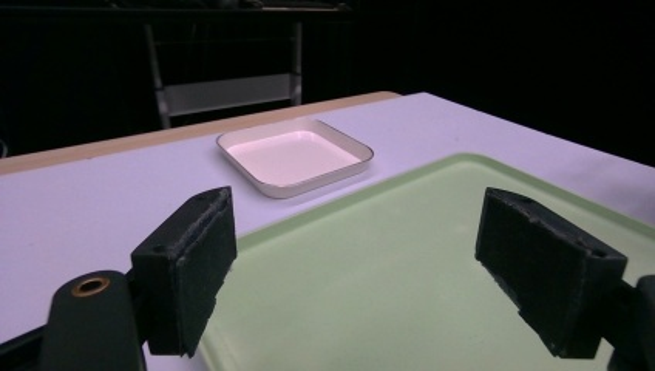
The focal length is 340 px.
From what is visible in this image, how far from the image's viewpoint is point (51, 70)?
1256mm

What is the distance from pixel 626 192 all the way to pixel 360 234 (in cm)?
33.9

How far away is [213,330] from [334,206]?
14.9 centimetres

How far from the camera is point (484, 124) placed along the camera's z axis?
56.2 cm

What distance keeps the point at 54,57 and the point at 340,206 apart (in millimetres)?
1470

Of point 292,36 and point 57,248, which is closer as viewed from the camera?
point 57,248

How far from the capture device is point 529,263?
0.268 feet

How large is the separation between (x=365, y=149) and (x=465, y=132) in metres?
0.21

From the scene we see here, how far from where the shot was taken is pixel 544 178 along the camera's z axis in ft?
1.36

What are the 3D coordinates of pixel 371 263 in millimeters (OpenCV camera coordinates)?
(35, 61, 265)

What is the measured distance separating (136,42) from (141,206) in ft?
4.77

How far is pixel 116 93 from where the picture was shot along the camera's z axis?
4.412ft

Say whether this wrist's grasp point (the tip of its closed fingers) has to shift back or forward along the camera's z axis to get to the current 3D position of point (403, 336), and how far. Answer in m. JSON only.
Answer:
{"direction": "forward", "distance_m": 0.099}

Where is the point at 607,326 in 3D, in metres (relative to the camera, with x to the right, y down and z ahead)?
(0.057, 0.029, 0.068)

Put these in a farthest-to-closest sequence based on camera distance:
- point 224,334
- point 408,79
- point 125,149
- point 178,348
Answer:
point 408,79
point 125,149
point 224,334
point 178,348

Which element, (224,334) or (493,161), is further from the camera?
(493,161)

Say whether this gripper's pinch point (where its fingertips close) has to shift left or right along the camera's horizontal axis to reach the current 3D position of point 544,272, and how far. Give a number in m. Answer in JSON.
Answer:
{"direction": "right", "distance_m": 0.041}

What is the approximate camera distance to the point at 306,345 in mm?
203

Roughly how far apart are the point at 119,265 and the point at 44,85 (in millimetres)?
1449

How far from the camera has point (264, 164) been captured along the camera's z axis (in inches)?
15.66

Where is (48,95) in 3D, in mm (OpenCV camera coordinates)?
(-1084, -352, 1292)

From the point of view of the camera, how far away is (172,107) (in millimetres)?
1689

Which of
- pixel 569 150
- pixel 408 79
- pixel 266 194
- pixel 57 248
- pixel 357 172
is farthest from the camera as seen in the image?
pixel 408 79

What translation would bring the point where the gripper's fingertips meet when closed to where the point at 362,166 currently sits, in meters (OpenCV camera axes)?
(0.030, -0.030, 0.274)

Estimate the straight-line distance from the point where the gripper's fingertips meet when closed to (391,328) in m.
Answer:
0.14

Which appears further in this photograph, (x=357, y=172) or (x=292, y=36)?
(x=292, y=36)

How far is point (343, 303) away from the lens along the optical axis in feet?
0.76
